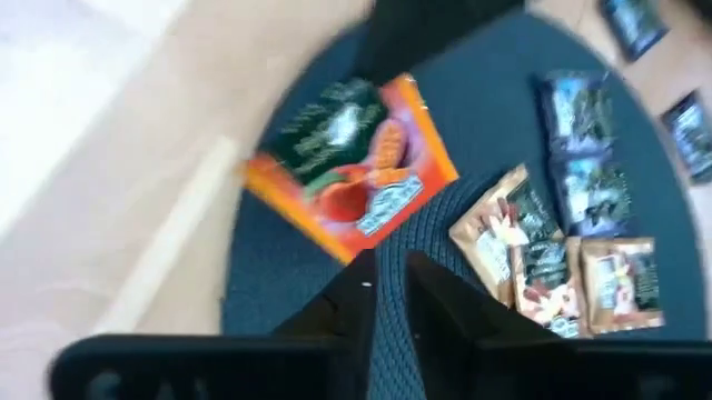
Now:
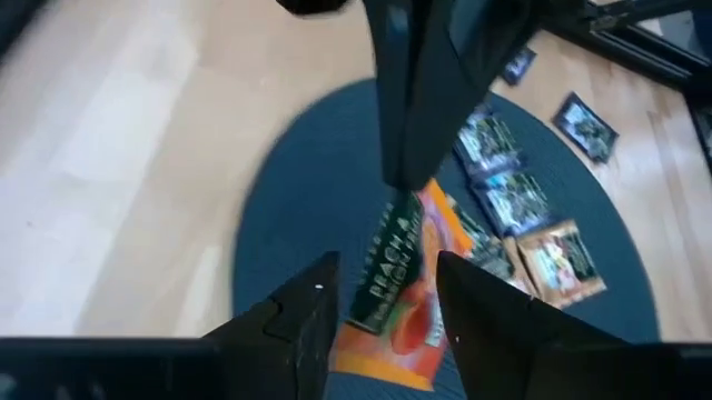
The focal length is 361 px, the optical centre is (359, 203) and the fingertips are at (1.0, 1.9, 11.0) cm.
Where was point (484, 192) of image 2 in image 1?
[562, 177]
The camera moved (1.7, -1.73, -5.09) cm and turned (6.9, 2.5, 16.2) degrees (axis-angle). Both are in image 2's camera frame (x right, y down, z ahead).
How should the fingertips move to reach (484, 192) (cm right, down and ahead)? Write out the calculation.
In image 1: (562, 177)
Lens distortion: small
With the camera's turn undone = (562, 177) rotated by (-6.9, -2.5, -16.2) degrees = (531, 168)
Disparity in x = 531 - 484 = 47 px
Pixels from centre = 531 - 359 = 172 px
Depth = (focal length · move right - pixels from centre · move ahead) / disparity = (361 · 1.7 - 172 · (-5.09)) / 47 = (613.7 - (-875.48)) / 47 = 1489.18 / 47 = 31.7 cm
Right of the camera = (x - centre x) · depth / focal length = (484 - 359) · 31.7 / 361 = 11.0 cm
Down from the camera = (y - centre y) · depth / focal length = (192 - 203) · 31.7 / 361 = -1.0 cm
From the fingertips = (right, down, depth) - fingertips = (11.0, -1.0, 31.7) - (1.0, 1.9, 11.0) = (10.0, -2.9, 20.7) cm
If I closed now, would that point be between the fingertips? no
